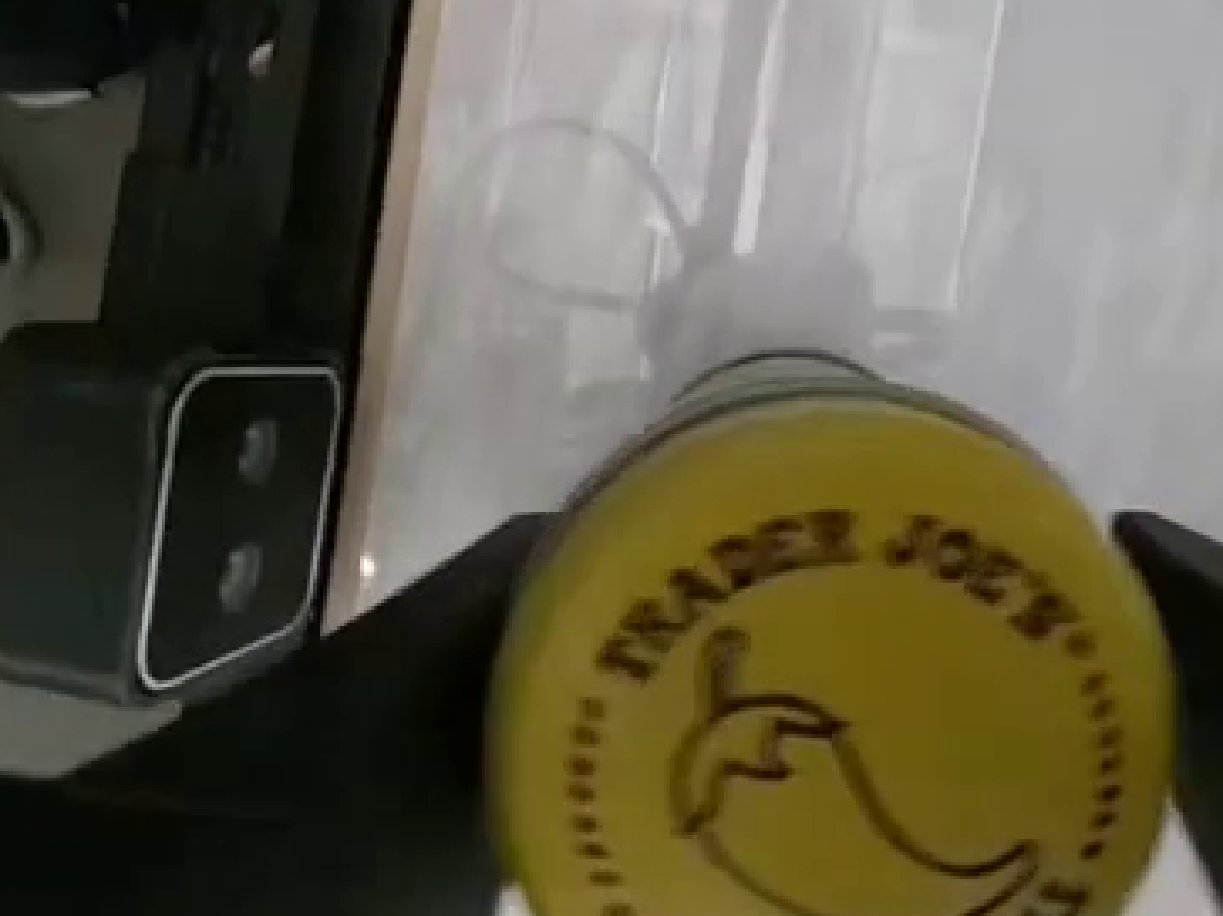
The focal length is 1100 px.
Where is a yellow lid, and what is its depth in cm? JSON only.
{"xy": [827, 671], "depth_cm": 7.5}
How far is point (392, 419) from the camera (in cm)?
19.5
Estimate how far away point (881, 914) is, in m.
0.078
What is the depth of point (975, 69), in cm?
19.0
